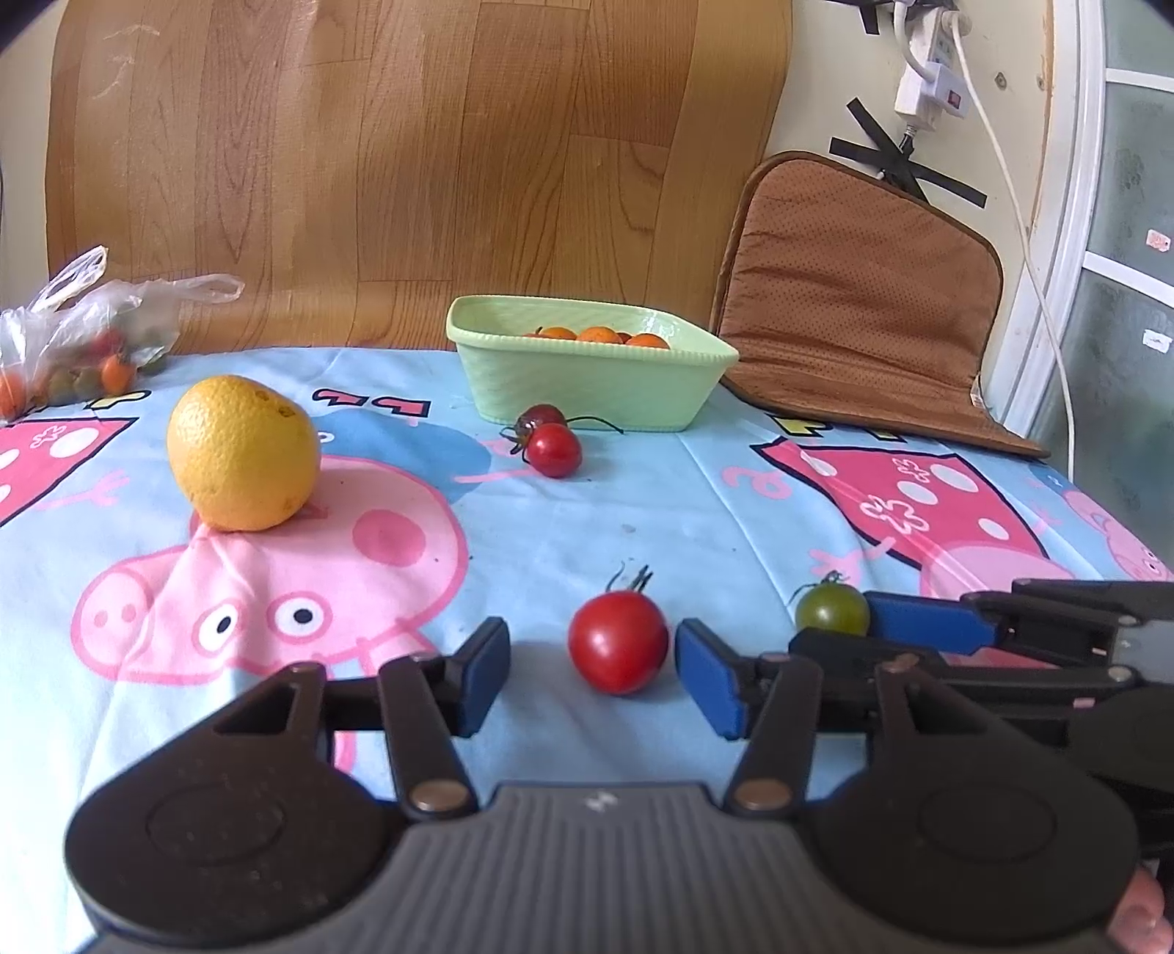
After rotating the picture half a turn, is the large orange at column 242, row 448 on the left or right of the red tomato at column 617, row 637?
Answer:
Right.
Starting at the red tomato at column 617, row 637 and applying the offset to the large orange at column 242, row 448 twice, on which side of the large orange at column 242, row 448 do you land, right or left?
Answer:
Left.
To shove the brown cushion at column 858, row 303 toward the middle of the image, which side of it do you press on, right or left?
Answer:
Right.
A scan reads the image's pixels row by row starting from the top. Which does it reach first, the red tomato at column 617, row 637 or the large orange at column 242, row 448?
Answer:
The large orange.
